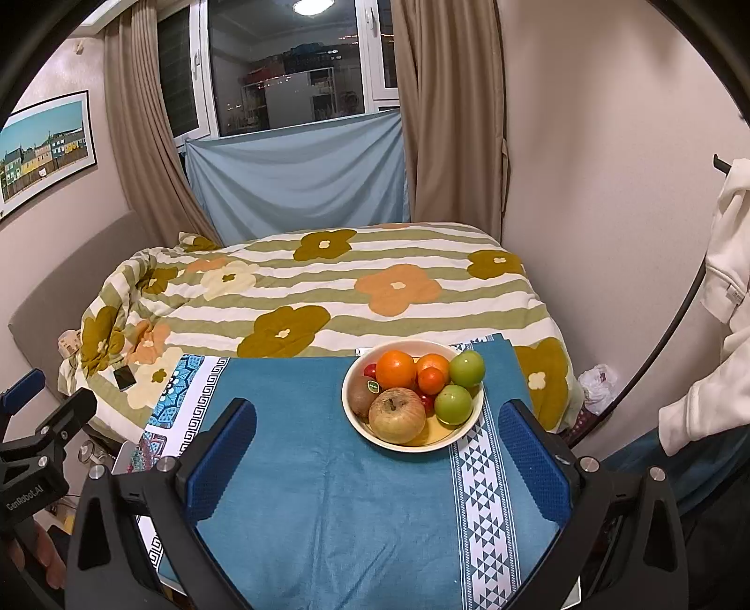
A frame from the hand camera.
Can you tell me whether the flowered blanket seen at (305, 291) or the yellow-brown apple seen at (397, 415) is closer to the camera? the yellow-brown apple
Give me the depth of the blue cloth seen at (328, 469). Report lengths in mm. approximately 340 mm
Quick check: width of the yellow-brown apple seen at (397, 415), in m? approximately 0.070 m
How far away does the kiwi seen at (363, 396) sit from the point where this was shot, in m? approximately 0.378 m
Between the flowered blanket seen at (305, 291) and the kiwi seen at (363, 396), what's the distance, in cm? approximately 69.0 cm
